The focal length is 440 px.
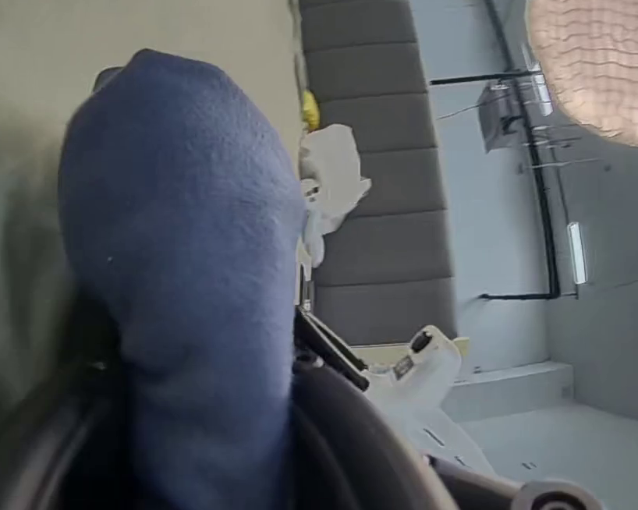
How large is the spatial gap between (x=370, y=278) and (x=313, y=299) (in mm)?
141

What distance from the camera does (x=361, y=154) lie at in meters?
1.099

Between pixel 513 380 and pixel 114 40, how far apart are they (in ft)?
24.972

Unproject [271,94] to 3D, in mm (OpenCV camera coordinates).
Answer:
(-61, -218, 575)

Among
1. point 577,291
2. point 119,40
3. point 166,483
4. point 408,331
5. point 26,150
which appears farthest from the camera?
point 577,291

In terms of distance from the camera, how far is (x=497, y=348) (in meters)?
7.023

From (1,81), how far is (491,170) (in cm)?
727.0

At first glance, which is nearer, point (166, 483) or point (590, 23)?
point (166, 483)

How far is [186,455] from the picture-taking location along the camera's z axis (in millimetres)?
78

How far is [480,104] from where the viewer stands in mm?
6642

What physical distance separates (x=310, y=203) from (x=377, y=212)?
9.73 inches

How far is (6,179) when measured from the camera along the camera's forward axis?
9.5 cm

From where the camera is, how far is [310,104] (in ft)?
3.308

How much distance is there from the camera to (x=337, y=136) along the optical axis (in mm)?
995

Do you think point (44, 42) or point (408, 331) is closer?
point (44, 42)

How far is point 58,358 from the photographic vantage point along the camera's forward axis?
0.395ft

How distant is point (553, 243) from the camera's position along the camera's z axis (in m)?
6.332

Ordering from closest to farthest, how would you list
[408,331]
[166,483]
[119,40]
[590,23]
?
[166,483] < [119,40] < [408,331] < [590,23]

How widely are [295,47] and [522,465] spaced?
7187mm

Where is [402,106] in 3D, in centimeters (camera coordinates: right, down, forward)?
(23.0, -37.4, 110.8)

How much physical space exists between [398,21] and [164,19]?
3.652 feet

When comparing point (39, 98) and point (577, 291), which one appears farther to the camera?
point (577, 291)

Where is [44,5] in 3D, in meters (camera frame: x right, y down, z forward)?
(-0.084, -0.076, 0.103)
